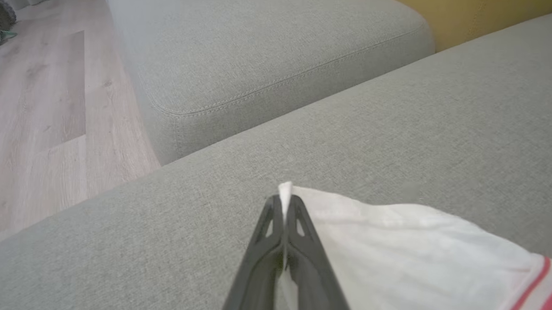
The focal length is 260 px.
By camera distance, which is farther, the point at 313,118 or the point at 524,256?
the point at 313,118

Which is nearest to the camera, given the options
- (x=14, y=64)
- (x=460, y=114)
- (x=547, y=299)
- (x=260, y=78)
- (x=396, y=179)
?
(x=547, y=299)

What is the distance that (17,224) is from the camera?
686 millimetres

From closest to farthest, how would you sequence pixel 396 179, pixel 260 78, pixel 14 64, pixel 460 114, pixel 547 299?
1. pixel 547 299
2. pixel 396 179
3. pixel 460 114
4. pixel 260 78
5. pixel 14 64

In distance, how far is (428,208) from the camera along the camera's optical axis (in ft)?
0.535

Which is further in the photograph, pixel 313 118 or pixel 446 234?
pixel 313 118

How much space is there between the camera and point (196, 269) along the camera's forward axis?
0.550 ft

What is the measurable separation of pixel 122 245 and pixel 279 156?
143 millimetres

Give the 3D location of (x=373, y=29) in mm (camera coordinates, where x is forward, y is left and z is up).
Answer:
(467, -170, 218)

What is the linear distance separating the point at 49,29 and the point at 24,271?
235.1 centimetres

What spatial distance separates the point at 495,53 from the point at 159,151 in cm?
47.6

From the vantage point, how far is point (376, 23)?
1.564ft

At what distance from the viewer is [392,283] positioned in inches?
5.41

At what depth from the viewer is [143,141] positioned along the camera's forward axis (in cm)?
86.7

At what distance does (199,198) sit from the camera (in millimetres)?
213

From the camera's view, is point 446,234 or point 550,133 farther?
point 550,133

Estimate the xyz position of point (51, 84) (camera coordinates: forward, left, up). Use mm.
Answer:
(1245, 1050, 333)

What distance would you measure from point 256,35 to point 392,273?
1.386 ft

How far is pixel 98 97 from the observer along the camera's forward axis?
3.637 feet

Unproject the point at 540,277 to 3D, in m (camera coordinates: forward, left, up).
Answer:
(0.125, -0.143, -0.065)

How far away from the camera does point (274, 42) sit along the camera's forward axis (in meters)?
0.440

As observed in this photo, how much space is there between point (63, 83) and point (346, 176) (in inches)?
59.44

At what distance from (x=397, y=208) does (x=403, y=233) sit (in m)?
0.019
